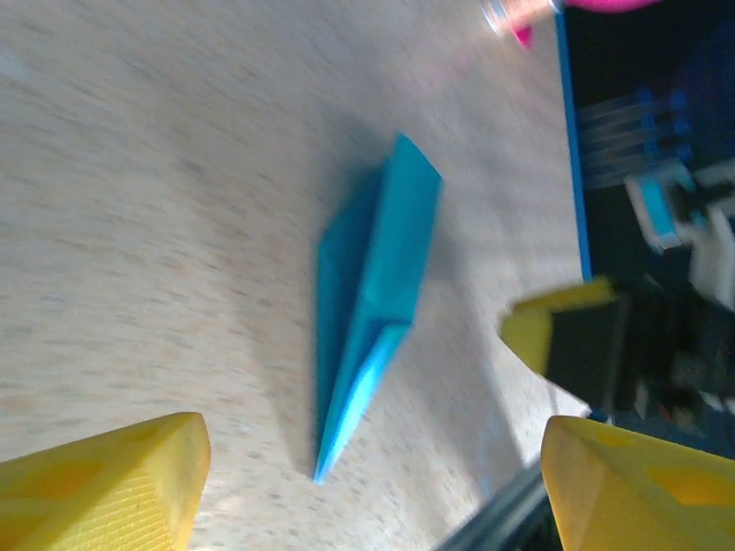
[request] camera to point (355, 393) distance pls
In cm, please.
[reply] 24.8
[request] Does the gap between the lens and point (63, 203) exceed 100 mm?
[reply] Yep.
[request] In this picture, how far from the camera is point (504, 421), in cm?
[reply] 42.0
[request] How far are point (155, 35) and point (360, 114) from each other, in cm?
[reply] 13.6
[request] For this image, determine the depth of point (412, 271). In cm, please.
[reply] 29.3
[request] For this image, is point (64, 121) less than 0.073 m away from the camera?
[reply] Nope.
